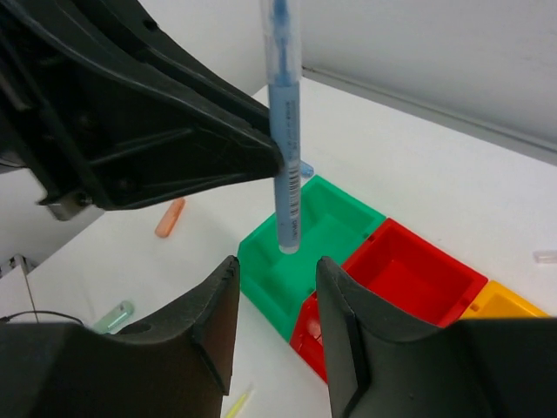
Tell me if the point at (110, 114) is beyond 20 centimeters from the camera. Return a boolean. Answer: False
At what distance from the camera does the blue pen seen at (285, 131) appear? Reply in plain English. Answer: Approximately 12.1 centimeters.
How far does the red bin seen at (409, 270) lie from the point of view of this shot? Reply in plain English. Answer: Somewhere near 42.6 centimeters.
Given the point at (363, 390) and the green bin seen at (323, 226), return the one closer to the camera. Reply in plain English. Answer: Going with the point at (363, 390).
need distance the green bin seen at (323, 226) to the blue pen seen at (285, 131)
Reply in plain English. Answer: Roughly 39.0 centimeters.
Checking: how far is the point at (171, 314) from the red bin seen at (409, 270)? Reply in plain English. Answer: Approximately 39.1 centimeters.
How far from the camera would you say the point at (171, 314) is? Reply in plain English. Answer: About 8.4 centimeters from the camera.
The point at (251, 243) or the point at (438, 138): which one is farther away from the camera? Reply in plain English. Answer: Farther: the point at (438, 138)
